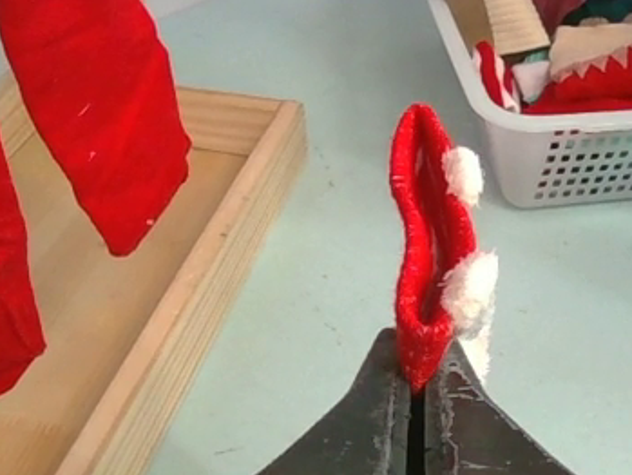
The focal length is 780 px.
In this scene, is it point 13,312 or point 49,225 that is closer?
point 13,312

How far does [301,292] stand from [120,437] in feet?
0.524

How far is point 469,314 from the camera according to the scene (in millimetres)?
115

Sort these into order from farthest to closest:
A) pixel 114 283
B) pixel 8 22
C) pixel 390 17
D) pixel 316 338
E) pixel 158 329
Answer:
pixel 390 17, pixel 114 283, pixel 316 338, pixel 158 329, pixel 8 22

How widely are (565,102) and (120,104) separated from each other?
32.5 centimetres

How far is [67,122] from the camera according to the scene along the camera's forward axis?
11.55 inches

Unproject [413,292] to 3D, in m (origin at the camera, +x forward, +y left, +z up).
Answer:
(0.125, -0.016, -0.009)

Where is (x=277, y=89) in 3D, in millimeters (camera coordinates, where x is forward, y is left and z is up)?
(700, 31, 130)

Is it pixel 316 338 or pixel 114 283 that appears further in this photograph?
pixel 114 283

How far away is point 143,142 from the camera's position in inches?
13.08

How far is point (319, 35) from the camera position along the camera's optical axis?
0.771 metres

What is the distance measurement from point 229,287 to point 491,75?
22.8cm

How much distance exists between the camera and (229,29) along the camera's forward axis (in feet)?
2.577

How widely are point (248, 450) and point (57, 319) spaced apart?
0.157m

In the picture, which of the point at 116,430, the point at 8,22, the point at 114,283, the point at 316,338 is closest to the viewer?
the point at 8,22

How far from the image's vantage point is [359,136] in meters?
0.641

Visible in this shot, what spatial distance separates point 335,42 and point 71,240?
0.330 metres

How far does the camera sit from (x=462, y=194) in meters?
0.141

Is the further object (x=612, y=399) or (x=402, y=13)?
(x=402, y=13)

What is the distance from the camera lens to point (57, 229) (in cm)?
57.0

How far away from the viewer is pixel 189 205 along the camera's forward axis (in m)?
0.581

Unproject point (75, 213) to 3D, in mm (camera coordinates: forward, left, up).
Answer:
(582, 167, 17)

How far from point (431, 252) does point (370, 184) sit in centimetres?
46.0
